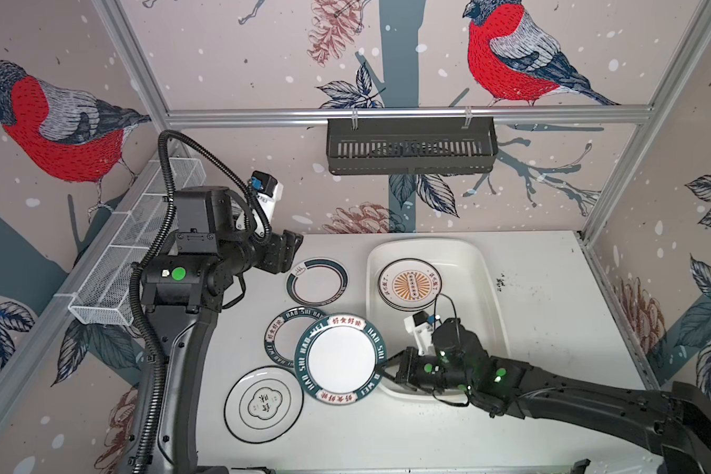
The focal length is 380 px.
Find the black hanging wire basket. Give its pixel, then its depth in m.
(357, 146), 0.958 m
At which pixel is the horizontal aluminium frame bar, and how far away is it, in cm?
(243, 118), 90.1 cm
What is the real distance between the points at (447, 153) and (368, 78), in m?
0.298
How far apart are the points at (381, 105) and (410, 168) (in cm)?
19.6
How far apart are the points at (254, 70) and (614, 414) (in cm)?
97.7
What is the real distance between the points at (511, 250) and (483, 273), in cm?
23.0
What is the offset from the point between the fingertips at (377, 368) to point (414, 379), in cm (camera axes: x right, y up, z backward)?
6.8, 0.0, 8.0
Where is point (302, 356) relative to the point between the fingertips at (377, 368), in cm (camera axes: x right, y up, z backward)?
-14.6, 2.2, -0.3
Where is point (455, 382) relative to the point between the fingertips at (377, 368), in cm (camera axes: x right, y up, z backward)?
13.5, 0.4, 11.1
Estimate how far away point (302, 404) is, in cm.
87.5
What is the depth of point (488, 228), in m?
1.255
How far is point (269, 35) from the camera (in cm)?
83.7
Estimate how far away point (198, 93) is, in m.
0.912
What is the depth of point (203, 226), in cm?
46.8
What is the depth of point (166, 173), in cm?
46.1
